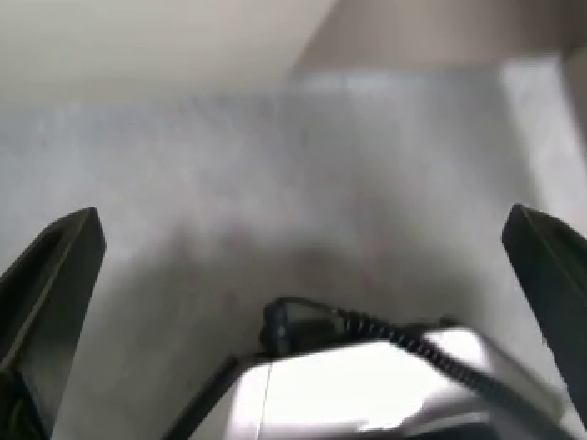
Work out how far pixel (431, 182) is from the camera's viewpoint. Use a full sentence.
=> The depth of pixel (431, 182) is 80.0 cm.
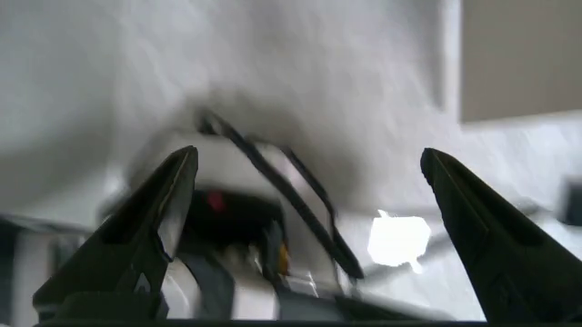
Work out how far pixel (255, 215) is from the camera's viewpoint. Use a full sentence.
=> The depth of pixel (255, 215) is 54.9 cm.
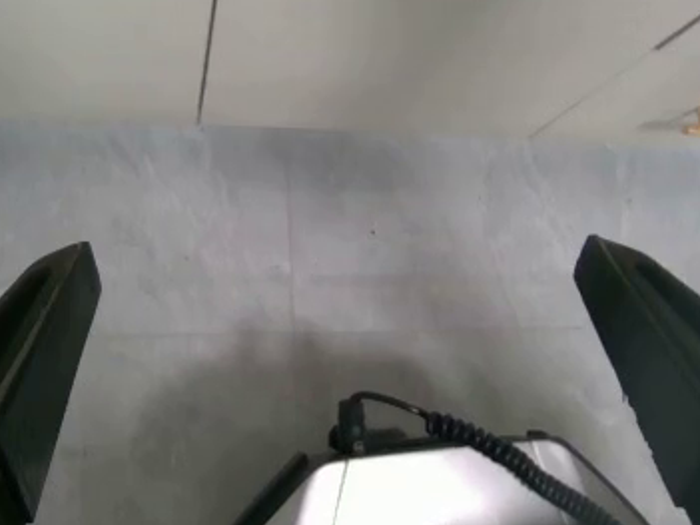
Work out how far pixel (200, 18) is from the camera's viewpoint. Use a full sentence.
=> The depth of pixel (200, 18) is 51.6 cm.
